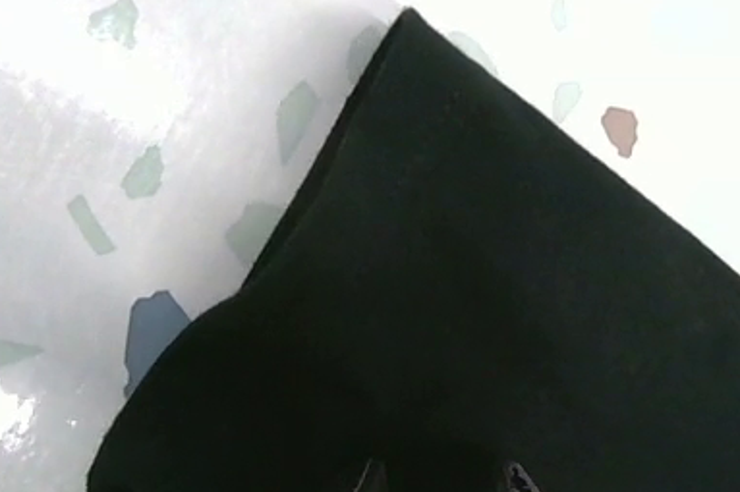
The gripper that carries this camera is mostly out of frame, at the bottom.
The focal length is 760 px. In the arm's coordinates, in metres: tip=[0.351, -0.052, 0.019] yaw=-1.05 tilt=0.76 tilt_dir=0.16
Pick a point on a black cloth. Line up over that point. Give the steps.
Black cloth: at (462, 303)
Spot straight below the gripper: (423, 464)
Gap right in the picture ~ 0.008 m
Gap up in the picture ~ 0.034 m
Picture right, in the arm's axes = (cos(yaw), sin(yaw)) = (cos(-1.05), sin(-1.05)) = (0.498, -0.867)
Picture up, in the arm's axes = (-sin(yaw), cos(yaw)) = (0.867, 0.498)
Move = gap right * picture right + gap up * picture up = 0.008 * (0.498, -0.867) + 0.034 * (0.867, 0.498) = (0.033, 0.010) m
Goal = tip + move = (0.351, -0.052) + (0.033, 0.010) = (0.384, -0.042) m
Length of the move = sqrt(0.033**2 + 0.010**2) = 0.034 m
Lined up already (within 0.02 m)? 0.034 >= 0.02, so no
